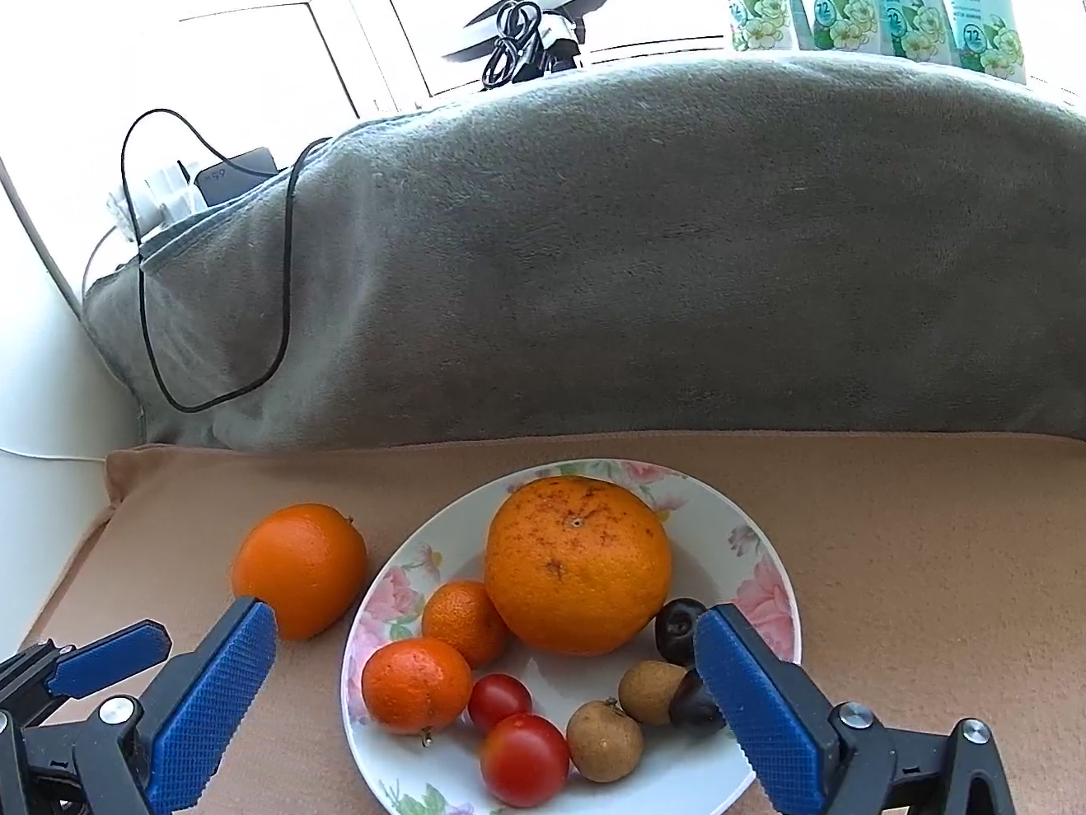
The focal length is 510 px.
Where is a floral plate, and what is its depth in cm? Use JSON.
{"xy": [682, 785], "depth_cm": 13.0}
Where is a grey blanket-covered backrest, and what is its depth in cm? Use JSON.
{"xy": [714, 242], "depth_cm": 16.8}
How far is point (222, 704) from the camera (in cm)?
7.8
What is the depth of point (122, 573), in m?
0.358
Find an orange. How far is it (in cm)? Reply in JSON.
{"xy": [577, 563], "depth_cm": 16.4}
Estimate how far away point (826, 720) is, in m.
0.061
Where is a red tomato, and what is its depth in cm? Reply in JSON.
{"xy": [521, 756], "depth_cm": 14.4}
